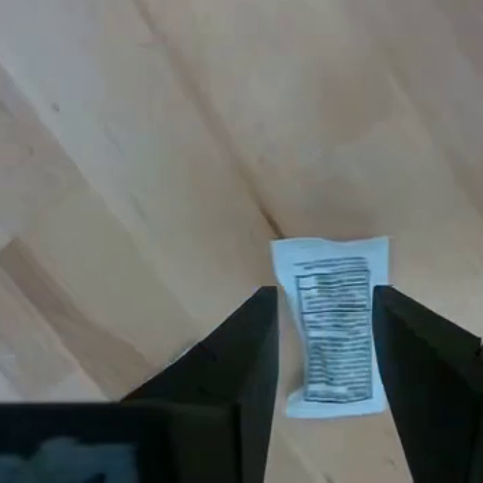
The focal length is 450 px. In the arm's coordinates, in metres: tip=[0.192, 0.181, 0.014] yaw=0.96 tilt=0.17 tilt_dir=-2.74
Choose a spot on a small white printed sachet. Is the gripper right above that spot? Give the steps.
Small white printed sachet: at (331, 323)
Where the gripper would land: (342, 278)
Offset right in the picture: about -0.002 m
Offset up in the picture: about -0.014 m
Picture right, in the arm's axes = (cos(yaw), sin(yaw)) = (cos(0.96), sin(0.96)) = (0.574, 0.819)
Picture up, in the arm's axes = (-sin(yaw), cos(yaw)) = (-0.819, 0.574)
Move = offset right * picture right + offset up * picture up = -0.002 * (0.574, 0.819) + (-0.014) * (-0.819, 0.574) = (0.010, -0.010) m
New position = tip + move = (0.192, 0.181) + (0.010, -0.010) = (0.202, 0.171) m
Length of the move = sqrt(0.010^2 + (-0.010)^2) = 0.014 m
Lined up (within 0.02 m)? 0.014 < 0.02, so yes
